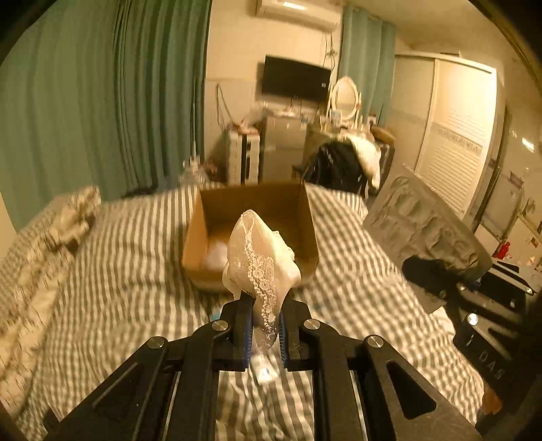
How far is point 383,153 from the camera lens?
1.986 meters

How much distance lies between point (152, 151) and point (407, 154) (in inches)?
113.12

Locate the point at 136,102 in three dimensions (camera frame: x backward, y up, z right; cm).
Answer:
(-148.2, 127.5, -124.6)

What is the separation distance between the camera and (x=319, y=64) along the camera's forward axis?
1.635 meters

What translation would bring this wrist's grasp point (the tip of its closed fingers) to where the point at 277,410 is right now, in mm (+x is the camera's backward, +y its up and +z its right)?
(-55, -183, 18)

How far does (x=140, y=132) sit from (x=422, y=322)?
237.7cm

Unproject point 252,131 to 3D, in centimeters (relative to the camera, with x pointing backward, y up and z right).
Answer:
(-162.8, 85.0, -9.2)

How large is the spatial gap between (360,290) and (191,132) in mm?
2132

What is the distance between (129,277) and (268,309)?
34.5 centimetres

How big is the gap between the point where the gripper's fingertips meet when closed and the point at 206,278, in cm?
21.7

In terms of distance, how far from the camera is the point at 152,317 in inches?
10.93

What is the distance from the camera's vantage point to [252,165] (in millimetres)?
1771

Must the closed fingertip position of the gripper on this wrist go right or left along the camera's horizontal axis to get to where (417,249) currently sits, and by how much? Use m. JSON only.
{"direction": "right", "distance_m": 0.105}

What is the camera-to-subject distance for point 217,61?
1.474 metres

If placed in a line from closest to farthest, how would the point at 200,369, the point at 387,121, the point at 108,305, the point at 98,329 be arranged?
the point at 200,369
the point at 98,329
the point at 108,305
the point at 387,121

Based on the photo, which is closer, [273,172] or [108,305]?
[108,305]

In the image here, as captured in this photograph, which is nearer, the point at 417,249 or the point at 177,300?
the point at 417,249

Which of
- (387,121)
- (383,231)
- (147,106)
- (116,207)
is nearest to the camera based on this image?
(383,231)

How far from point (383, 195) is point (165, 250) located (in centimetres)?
40.5

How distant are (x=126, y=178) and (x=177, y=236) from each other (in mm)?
1987

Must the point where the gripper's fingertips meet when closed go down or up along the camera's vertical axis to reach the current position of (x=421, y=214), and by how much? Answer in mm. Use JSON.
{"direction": "up", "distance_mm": 46}

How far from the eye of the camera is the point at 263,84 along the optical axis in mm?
1670

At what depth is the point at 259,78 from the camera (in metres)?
1.659

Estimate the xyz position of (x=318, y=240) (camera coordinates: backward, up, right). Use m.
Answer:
(-0.447, -0.018, 0.122)

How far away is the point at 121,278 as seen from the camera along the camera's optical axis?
0.323 metres

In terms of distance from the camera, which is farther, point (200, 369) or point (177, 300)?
point (177, 300)

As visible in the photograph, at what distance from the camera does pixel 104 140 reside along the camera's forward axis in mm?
1311
